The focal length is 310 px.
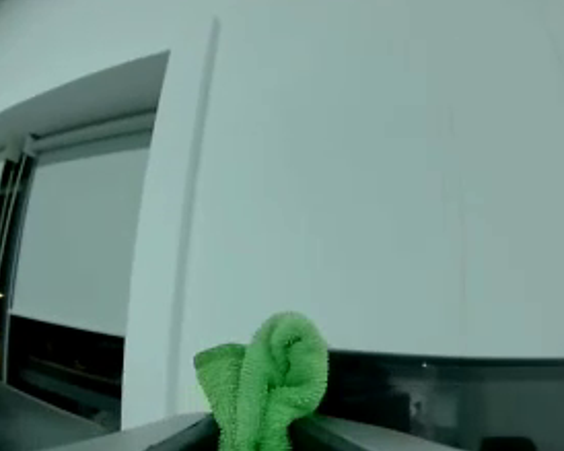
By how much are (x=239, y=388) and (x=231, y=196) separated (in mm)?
487

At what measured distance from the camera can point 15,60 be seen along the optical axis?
0.903 meters

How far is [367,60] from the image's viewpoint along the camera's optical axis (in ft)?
1.899

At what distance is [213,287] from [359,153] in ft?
1.128

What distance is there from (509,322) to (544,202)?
0.213m

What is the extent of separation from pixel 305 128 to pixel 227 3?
0.441m

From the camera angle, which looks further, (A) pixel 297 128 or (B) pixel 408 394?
(A) pixel 297 128

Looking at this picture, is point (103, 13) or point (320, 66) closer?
point (320, 66)

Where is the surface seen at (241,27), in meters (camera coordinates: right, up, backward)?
(-0.086, 0.458, -0.665)

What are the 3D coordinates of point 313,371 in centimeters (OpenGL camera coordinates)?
(1.1, -4.7, -9.3)

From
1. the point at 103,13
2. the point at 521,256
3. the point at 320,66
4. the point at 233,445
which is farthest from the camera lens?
the point at 103,13

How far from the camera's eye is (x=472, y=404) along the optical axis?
0.090 meters

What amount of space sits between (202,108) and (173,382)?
1.742 feet

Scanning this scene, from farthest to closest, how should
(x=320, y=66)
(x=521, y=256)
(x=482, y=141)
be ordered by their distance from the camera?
(x=320, y=66) → (x=482, y=141) → (x=521, y=256)

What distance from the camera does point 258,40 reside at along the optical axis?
64.4 cm

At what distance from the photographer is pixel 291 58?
614 mm

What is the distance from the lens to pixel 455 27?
563 millimetres

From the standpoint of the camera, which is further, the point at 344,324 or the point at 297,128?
the point at 297,128

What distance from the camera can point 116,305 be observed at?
743 millimetres

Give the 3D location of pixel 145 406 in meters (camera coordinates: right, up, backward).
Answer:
(-0.242, -0.318, -0.463)

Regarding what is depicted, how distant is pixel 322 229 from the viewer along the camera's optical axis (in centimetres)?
51.4

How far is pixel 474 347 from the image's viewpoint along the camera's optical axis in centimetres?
42.3

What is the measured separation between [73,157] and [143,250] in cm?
63.4
